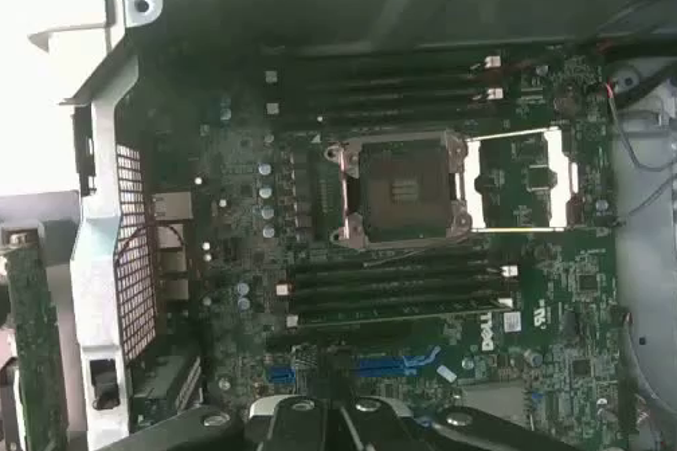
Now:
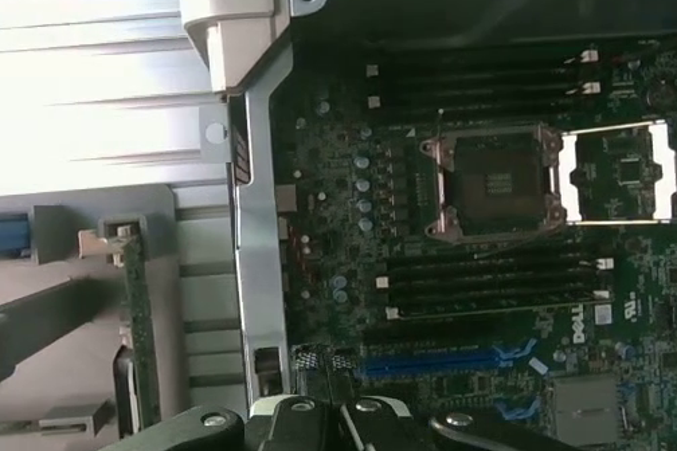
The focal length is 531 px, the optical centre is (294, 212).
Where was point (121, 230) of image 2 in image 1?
[15, 237]
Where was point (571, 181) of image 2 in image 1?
[475, 188]
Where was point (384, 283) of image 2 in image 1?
[284, 291]
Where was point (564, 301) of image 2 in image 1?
[470, 308]
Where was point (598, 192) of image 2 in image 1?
[506, 199]
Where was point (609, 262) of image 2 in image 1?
[512, 269]
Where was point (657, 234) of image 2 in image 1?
[566, 240]
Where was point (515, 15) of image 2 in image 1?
[404, 21]
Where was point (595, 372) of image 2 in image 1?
[504, 380]
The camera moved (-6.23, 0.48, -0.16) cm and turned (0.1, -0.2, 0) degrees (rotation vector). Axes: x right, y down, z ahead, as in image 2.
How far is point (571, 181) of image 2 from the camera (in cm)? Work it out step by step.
Match in image 1: (475, 188)
Lens distortion: small
Without the rotation = (475, 188) rotated by (-0.1, 0.2, 0) degrees = (477, 189)
Disparity in x = 477 - 571 = -94 px
Pixels from centre = 477 - 294 = 183 px
Depth = (focal length · move right - pixels from centre · move ahead) / disparity = (531 · (-6.23) - 183 · (-0.16)) / (-94) = (-3308.13 - (-29.28)) / (-94) = -3278.85 / (-94) = 34.9 cm
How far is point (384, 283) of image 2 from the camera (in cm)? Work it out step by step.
Match in image 1: (284, 291)
Lens distortion: small
Without the rotation = (284, 291) rotated by (-0.1, 0.2, 0) degrees = (286, 292)
Disparity in x = 286 - 384 = -98 px
Pixels from centre = 286 - 294 = -8 px
Depth = (focal length · move right - pixels from centre · move ahead) / disparity = (531 · (-6.23) - (-8) · (-0.16)) / (-98) = (-3308.13 - 1.28) / (-98) = -3309.41 / (-98) = 33.8 cm
